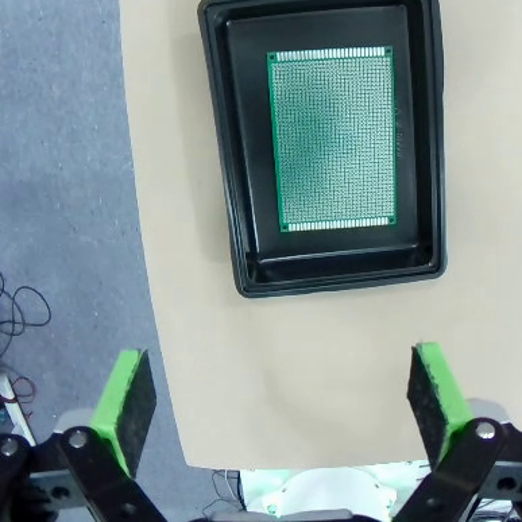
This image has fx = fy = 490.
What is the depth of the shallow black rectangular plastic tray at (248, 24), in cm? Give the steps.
True span ≈ 13.4 cm
Edges: (218, 146), (441, 125)
Apparent span = √((441 - 218)² + (146 - 125)²) = 224 px
Depth = focal length · true span / apparent span = 490 · 13.4 / 224 = 29.3 cm
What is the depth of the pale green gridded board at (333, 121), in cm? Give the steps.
True span ≈ 11.9 cm
Edges: (329, 48), (340, 227)
Apparent span = √((340 - 329)² + (227 - 48)²) = 179 px
Depth = focal length · true span / apparent span = 490 · 11.9 / 179 = 32.6 cm
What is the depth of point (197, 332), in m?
0.36
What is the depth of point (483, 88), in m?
0.30
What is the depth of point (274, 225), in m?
0.33
